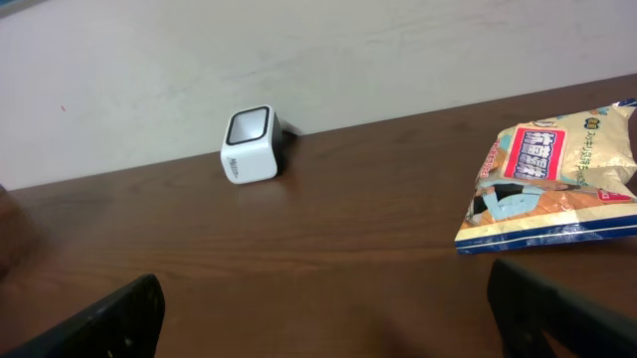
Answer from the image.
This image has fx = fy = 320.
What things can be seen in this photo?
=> A small white cube-shaped object, a printed plastic packet, a dark brown wooden surface, a pale wall and two dark gripper fingers.
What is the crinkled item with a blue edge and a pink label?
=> A printed plastic packet
Nearer to camera: the point at (509, 223), or the point at (356, 161)?
=> The point at (509, 223).
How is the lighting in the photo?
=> Rather dim
Tell me how far into the scene the point at (167, 128) sits, measured from the camera.
=> 668 mm.
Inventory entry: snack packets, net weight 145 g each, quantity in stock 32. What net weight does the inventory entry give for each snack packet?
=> The entry gives a net weight of 145 g for each packet.
Of the point at (250, 146) and the point at (229, 276), which sits deeper in the scene?
=> The point at (250, 146).
